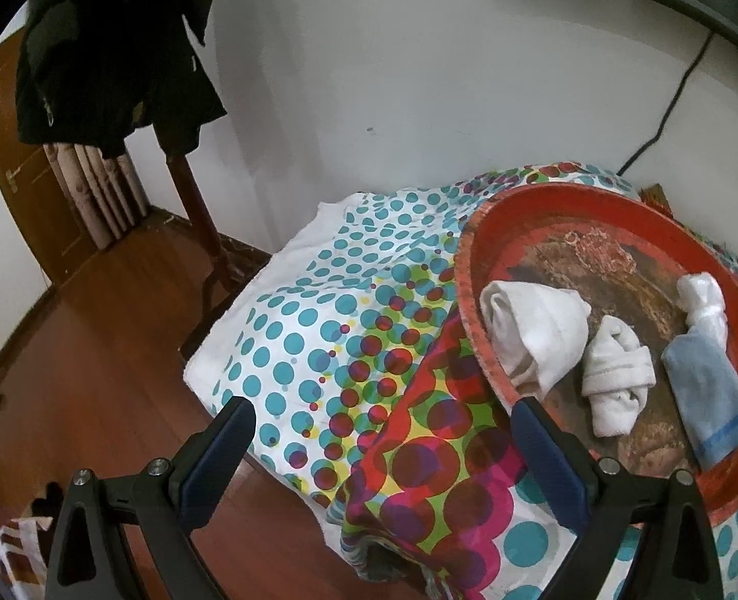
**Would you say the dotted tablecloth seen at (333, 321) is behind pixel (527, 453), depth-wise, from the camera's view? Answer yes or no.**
Yes.

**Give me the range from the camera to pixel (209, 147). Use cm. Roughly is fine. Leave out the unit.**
91

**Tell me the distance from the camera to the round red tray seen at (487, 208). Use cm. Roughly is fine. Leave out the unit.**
23

